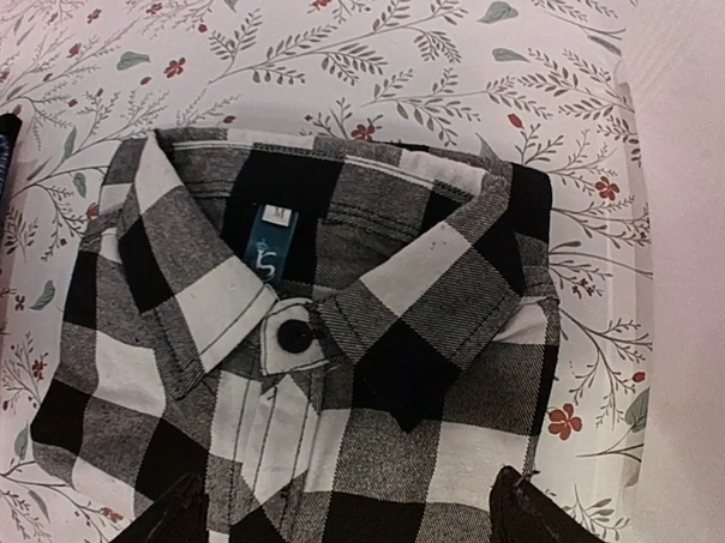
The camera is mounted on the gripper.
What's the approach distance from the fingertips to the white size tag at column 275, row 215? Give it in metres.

Approximately 0.090 metres.

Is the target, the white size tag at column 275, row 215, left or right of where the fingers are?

The white size tag at column 275, row 215? left.

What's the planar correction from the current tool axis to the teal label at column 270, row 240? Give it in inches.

Move 1.1 inches left and 1.5 inches up.

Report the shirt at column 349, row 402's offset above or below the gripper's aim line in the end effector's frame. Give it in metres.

You'd move 0.021 metres down.

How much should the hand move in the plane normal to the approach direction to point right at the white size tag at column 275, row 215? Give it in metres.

It's 0.027 metres left and 0.046 metres up.

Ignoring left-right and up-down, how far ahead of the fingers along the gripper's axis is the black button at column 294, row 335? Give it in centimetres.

I'd say 6.5 centimetres.

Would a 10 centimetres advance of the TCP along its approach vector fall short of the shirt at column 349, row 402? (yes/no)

No.

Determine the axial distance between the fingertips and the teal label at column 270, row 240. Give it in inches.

Still 3.2 inches.

